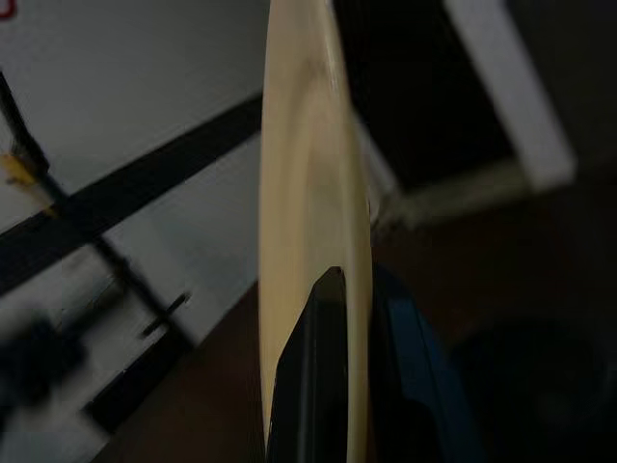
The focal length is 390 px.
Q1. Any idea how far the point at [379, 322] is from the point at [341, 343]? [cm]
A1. 0.8 cm

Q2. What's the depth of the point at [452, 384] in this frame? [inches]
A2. 2.7 in

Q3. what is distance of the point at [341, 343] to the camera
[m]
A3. 0.072 m

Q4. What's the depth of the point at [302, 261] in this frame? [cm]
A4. 18.8 cm

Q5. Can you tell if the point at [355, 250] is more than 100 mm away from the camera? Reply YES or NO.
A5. NO

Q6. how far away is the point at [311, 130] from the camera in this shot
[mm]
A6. 165 mm

